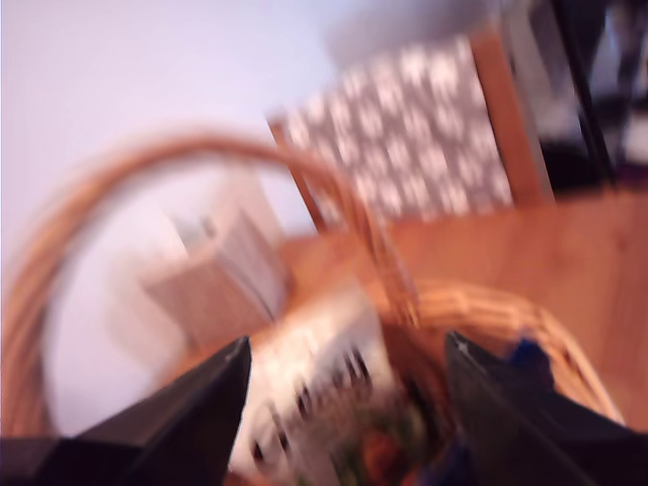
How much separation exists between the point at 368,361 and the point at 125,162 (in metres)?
0.156

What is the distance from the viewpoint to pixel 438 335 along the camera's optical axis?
9.47 inches

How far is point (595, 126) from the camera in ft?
3.183

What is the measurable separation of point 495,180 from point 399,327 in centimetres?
30.1

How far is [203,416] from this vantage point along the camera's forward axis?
0.098 metres

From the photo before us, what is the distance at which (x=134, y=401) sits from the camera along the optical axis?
561 mm

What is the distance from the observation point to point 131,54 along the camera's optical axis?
580 millimetres

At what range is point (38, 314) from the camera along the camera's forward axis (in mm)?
133

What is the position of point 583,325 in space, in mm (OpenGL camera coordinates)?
(178, -54, -324)

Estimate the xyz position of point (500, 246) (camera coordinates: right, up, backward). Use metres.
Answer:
(0.164, 0.002, -0.443)

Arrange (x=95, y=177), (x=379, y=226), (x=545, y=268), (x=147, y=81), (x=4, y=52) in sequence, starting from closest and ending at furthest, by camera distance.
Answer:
(x=95, y=177), (x=379, y=226), (x=545, y=268), (x=4, y=52), (x=147, y=81)

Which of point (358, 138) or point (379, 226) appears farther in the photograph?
point (358, 138)

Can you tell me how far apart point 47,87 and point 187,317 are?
299 millimetres

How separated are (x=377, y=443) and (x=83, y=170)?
0.458m

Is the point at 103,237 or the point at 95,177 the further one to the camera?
the point at 103,237

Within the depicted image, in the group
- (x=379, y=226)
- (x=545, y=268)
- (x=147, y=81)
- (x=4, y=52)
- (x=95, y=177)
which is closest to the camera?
(x=95, y=177)

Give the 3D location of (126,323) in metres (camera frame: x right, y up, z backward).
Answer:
(-0.249, -0.091, -0.558)

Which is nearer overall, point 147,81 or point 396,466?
point 396,466

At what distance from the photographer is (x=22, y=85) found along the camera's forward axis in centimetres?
49.0

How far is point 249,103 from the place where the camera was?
71.3 centimetres

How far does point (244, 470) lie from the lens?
239 millimetres

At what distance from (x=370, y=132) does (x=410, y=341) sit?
35.6 centimetres

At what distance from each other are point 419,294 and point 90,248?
0.432 meters
